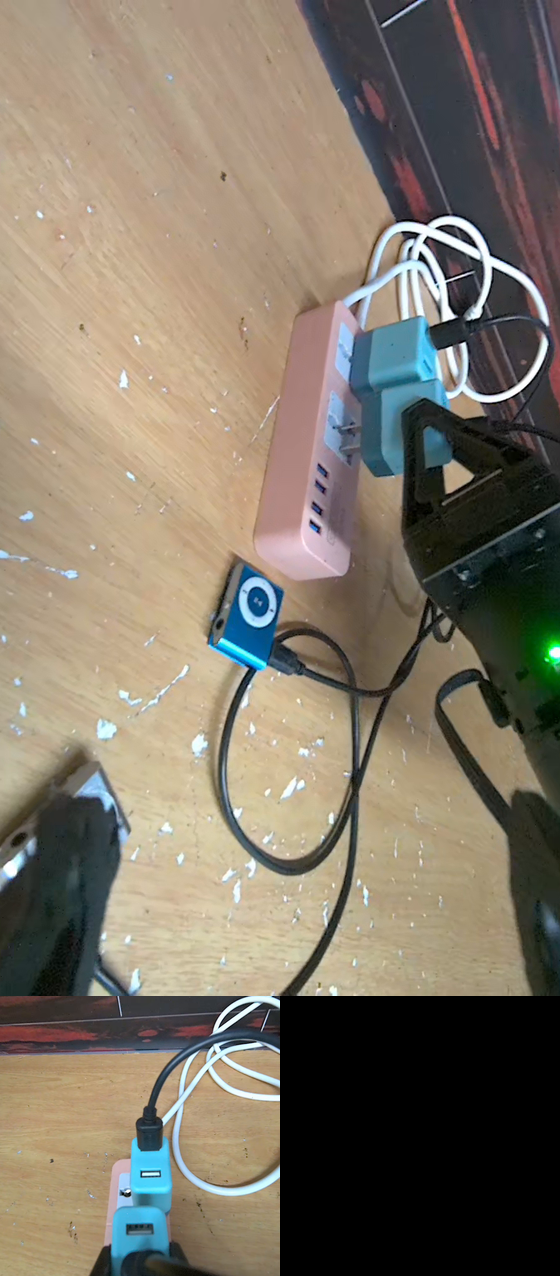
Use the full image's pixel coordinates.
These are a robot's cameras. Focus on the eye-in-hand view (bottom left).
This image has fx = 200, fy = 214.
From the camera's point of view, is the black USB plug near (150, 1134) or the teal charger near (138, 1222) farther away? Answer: the black USB plug
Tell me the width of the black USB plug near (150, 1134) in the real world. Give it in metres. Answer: 0.015 m
